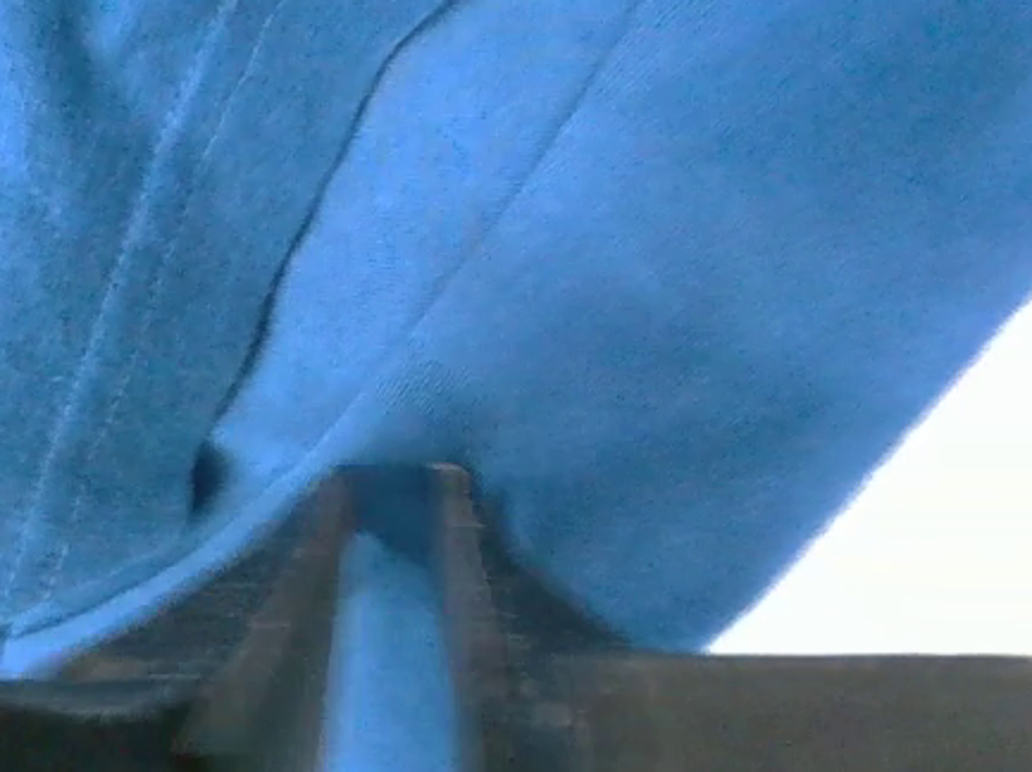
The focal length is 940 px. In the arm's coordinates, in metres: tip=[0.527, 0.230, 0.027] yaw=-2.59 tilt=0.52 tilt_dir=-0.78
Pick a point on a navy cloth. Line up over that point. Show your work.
Navy cloth: pixel (122, 177)
Going straight down, the gripper lands at: (390, 497)
Offset right in the picture ≈ -0.029 m
Offset up in the picture ≈ 0.053 m
Picture right, in the arm's axes = (cos(yaw), sin(yaw)) = (cos(-2.59), sin(-2.59)) = (-0.852, -0.524)
Picture up, in the arm's axes = (-sin(yaw), cos(yaw)) = (0.524, -0.852)
Move = offset right × picture right + offset up × picture up = -0.029 × (-0.852, -0.524) + 0.053 × (0.524, -0.852) = (0.052, -0.030) m
Target = tip + move = (0.527, 0.230) + (0.052, -0.030) = (0.579, 0.200) m
Length of the move = √(0.052² + (-0.030)²) = 0.060 m
Lined up already (within 0.02 m)? 0.060 ≥ 0.02, so no
